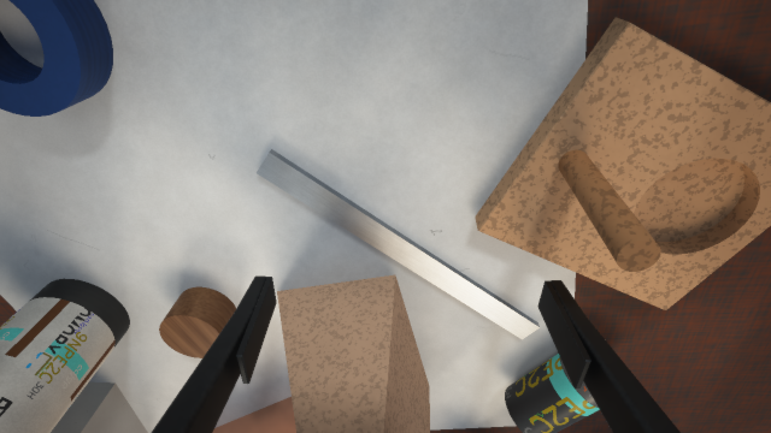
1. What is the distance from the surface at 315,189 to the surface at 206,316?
Roughly 9.5 centimetres
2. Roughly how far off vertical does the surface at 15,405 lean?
Roughly 0 degrees
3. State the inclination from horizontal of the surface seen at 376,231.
Roughly 1 degree
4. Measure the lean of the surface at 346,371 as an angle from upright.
Roughly 0 degrees
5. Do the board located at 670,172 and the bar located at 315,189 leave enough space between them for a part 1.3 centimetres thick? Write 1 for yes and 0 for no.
1
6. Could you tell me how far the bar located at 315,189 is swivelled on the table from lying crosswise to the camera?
Roughly 37 degrees
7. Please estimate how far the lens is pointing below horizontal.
Roughly 56 degrees
